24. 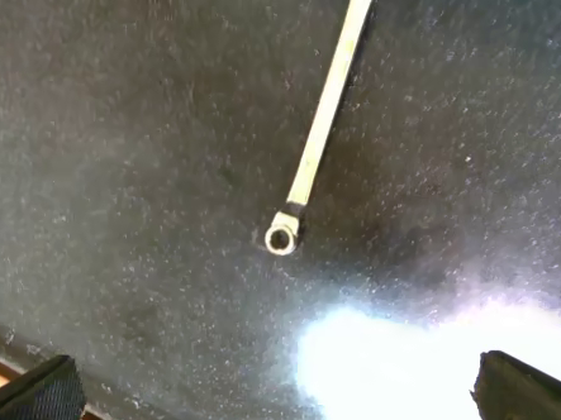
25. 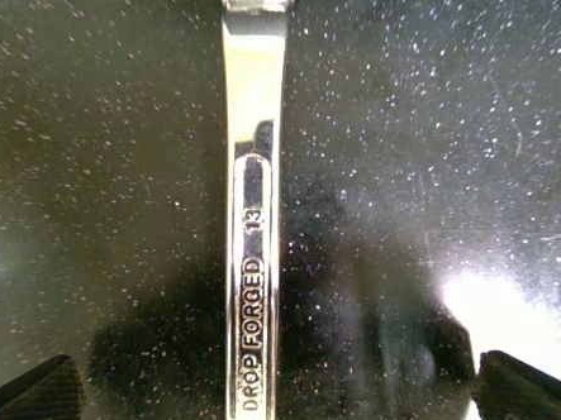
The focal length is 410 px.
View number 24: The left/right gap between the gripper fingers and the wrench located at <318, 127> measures 19 mm right.
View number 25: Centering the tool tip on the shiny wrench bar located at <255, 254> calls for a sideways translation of 5 mm left.
